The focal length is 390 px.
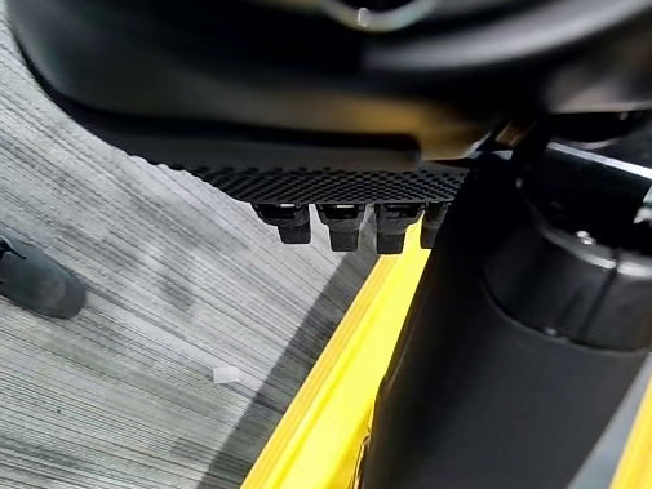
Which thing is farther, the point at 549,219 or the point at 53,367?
the point at 53,367

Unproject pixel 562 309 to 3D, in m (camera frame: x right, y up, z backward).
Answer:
(0.036, -0.010, -0.054)

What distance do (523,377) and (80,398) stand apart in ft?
2.106

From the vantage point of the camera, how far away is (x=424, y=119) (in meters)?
0.055

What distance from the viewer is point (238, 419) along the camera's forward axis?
2.188 ft

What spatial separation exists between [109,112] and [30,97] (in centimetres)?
57.8

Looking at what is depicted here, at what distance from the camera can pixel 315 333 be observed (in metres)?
0.732

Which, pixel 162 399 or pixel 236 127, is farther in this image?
pixel 162 399

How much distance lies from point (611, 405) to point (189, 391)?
0.655 m

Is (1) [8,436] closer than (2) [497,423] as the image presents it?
No

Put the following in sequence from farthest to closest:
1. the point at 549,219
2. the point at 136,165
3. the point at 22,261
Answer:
the point at 136,165, the point at 22,261, the point at 549,219

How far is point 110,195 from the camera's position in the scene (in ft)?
1.847

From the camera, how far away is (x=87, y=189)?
1.807 feet

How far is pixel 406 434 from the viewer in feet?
0.241

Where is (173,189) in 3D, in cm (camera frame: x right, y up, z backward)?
(-21.3, 7.7, -59.8)

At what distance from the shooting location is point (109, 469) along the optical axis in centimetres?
57.5

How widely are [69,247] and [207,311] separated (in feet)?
0.639

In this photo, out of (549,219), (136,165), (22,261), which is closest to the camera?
(549,219)

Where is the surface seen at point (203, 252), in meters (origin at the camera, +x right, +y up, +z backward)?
(-0.183, -0.014, -0.624)

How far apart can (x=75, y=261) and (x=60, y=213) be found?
0.062 m

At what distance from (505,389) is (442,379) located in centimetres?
1.1

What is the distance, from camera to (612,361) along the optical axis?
56 millimetres

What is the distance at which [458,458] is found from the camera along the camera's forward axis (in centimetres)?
6.9
